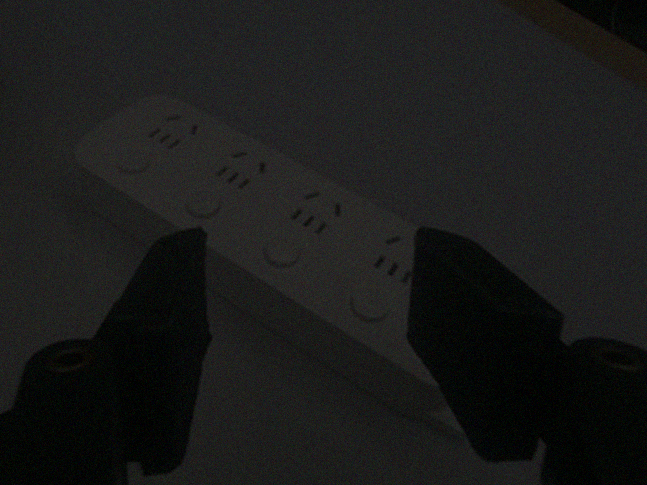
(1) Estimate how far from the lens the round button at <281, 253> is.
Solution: 8.4 in
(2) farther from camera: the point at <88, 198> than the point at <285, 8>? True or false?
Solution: false
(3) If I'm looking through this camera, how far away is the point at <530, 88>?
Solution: 15.3 in
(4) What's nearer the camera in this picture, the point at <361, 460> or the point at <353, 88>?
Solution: the point at <361, 460>
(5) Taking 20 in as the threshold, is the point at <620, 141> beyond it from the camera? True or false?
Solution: false
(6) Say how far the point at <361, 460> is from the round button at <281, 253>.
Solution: 3.4 in
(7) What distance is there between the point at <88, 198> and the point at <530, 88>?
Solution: 12.4 in
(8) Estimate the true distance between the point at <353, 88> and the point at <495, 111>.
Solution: 3.8 in
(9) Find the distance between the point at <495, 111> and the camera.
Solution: 14.3 in
